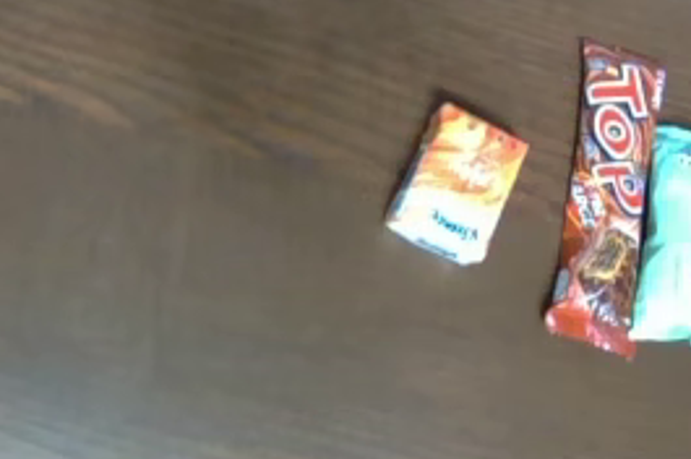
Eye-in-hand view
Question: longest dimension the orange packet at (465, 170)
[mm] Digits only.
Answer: 77

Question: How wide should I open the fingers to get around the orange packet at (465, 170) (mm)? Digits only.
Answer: 53

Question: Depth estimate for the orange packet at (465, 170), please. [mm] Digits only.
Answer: 459

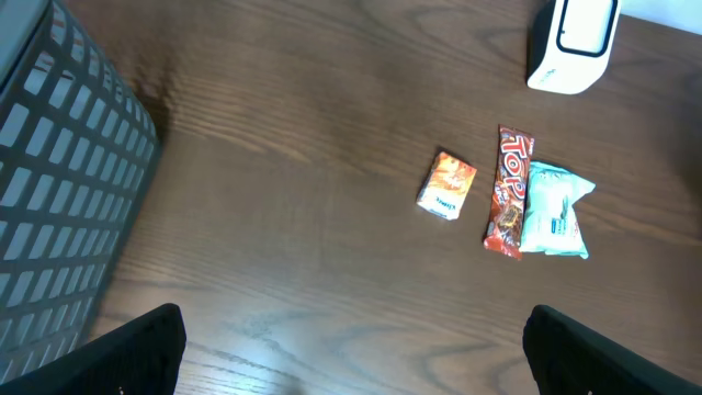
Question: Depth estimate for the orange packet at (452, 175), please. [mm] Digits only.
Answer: 460

